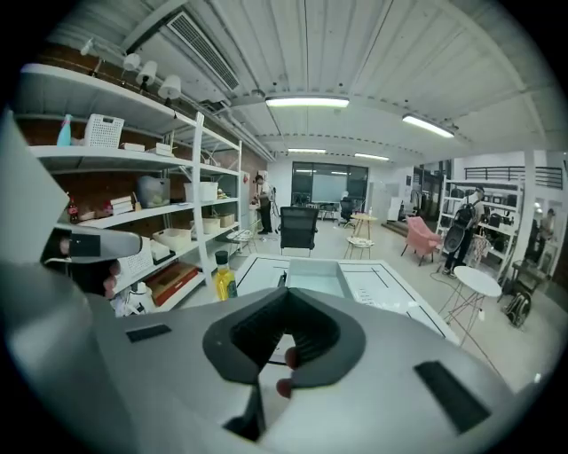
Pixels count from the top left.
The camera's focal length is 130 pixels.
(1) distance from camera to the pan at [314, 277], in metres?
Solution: 0.42 meters
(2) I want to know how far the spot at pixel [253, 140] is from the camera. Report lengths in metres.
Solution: 3.43 meters
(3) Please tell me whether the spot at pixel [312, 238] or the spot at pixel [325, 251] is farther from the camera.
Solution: the spot at pixel [325, 251]
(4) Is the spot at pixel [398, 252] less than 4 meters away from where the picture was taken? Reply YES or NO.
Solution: YES
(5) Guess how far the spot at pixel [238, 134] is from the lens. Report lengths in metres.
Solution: 2.74 meters
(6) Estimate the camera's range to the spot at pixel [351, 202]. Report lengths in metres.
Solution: 4.57 meters
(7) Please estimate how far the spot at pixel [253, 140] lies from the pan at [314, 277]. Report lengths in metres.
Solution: 4.08 meters
